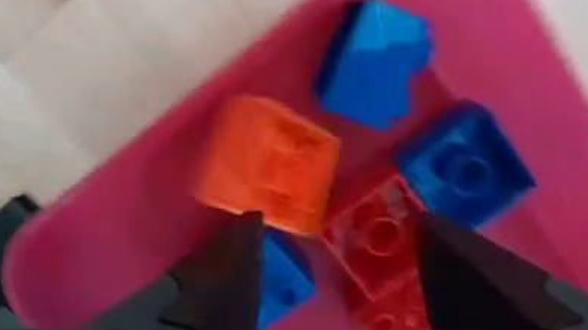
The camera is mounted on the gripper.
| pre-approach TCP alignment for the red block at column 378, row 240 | 1.7 centimeters right / 3.0 centimeters down |
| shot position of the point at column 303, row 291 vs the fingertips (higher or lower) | lower |
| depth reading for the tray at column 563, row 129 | 17.0 centimeters |
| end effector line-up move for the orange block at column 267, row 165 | 1.8 centimeters left / 0.5 centimeters up |
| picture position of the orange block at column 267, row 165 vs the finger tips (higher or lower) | higher |
